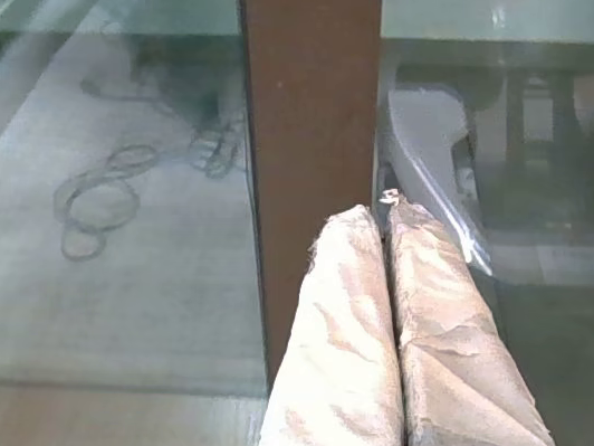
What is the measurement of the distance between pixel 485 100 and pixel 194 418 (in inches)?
18.09

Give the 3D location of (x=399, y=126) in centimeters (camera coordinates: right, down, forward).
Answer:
(7.5, -7.0, 53.7)

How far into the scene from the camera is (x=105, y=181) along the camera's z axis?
0.569 m

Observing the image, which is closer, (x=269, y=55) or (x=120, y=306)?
(x=269, y=55)

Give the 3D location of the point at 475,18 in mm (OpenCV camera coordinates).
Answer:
(119, -135, 486)

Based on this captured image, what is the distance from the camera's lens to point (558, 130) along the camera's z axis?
1.778 ft

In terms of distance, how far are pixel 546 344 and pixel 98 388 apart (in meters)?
0.453

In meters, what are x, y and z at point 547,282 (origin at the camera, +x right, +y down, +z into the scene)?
(0.225, 0.053, 0.641)

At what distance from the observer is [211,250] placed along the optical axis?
60.9cm

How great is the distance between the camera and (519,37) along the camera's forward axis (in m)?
0.496

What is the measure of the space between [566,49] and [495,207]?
0.466 feet

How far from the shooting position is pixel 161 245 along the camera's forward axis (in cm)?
61.0

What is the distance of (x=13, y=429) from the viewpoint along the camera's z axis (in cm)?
80.1

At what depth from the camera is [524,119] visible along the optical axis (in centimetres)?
53.8

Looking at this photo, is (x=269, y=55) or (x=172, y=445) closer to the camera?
(x=269, y=55)

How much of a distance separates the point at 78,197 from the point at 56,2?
0.161 m

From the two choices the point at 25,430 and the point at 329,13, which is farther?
the point at 25,430

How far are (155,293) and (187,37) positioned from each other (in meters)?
0.251

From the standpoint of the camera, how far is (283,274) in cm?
58.5

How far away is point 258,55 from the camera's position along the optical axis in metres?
0.459

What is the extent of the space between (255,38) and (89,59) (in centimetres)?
12.4
